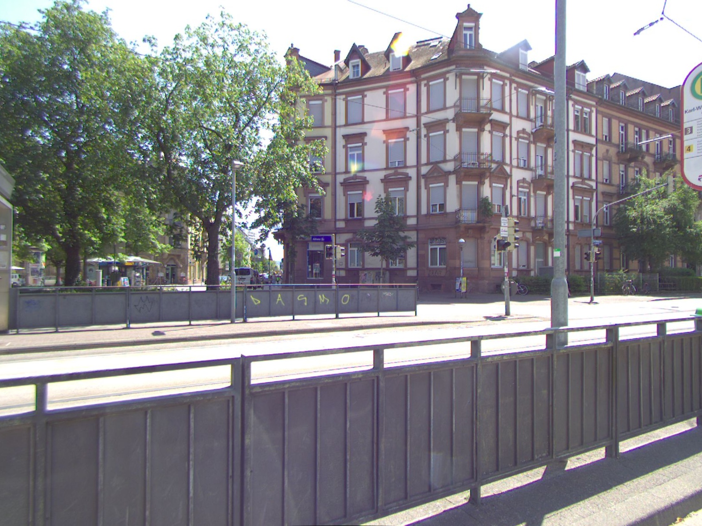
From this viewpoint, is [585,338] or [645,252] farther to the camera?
[645,252]

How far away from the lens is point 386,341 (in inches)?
358

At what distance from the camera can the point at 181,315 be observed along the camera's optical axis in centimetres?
1087

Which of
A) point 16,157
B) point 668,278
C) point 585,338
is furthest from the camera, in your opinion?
point 668,278

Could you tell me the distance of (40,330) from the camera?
9.20 m

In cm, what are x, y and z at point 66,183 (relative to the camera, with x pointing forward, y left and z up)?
(1982, 1317, 351)

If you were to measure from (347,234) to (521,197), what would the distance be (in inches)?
538

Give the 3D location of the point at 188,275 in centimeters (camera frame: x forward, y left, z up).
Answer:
(6866, 2595, -196)

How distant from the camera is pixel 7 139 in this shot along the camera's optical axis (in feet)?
53.5

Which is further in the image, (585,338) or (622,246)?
(622,246)

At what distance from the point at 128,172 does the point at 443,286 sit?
21047mm

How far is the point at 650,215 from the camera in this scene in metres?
32.5

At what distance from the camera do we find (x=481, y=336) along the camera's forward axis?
9819mm

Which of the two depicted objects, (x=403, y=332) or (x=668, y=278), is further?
(x=668, y=278)

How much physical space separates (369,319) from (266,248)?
19119mm

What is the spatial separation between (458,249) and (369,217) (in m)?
8.64

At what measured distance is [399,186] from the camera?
32568 millimetres

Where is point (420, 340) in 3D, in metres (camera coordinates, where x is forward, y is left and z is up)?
(9.15, -1.48, -1.58)

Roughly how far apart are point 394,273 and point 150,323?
77.3ft

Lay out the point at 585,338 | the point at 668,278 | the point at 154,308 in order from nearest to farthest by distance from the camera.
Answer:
1. the point at 585,338
2. the point at 154,308
3. the point at 668,278

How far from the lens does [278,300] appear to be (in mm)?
12207

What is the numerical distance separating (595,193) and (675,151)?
3727 cm

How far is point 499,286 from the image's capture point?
1563cm
